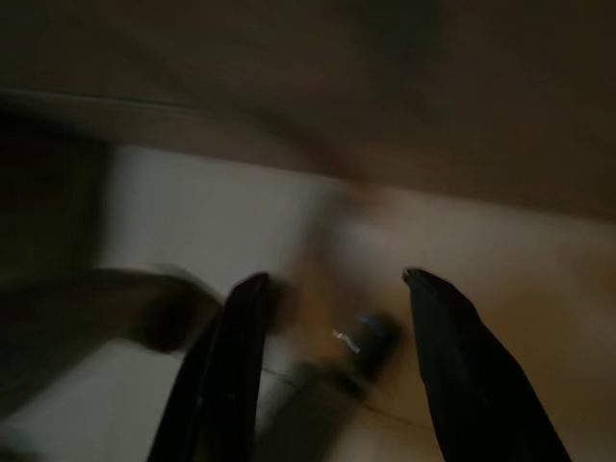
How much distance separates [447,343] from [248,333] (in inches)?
1.66

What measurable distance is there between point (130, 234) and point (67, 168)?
0.691ft

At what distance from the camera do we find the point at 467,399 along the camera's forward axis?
0.238 ft

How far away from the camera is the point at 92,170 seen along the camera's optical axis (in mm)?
909

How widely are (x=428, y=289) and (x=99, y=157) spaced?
99.2cm

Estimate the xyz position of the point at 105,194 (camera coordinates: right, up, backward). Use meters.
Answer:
(-0.486, 0.060, -0.913)

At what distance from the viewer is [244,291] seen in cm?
9.6

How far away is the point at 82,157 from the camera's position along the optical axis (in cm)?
90.0

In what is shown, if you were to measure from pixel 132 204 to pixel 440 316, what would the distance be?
925 millimetres

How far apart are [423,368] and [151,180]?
89.5cm

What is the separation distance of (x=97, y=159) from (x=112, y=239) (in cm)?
19.8

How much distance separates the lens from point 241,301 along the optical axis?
0.09 metres

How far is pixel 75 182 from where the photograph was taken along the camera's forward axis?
89.3 centimetres

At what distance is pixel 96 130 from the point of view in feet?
2.89

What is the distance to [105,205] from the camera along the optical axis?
91.4 centimetres

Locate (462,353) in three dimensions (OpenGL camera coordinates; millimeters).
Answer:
(30, -26, -76)

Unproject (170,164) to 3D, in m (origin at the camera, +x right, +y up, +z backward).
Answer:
(-0.316, 0.128, -0.878)

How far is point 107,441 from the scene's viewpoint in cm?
84.0
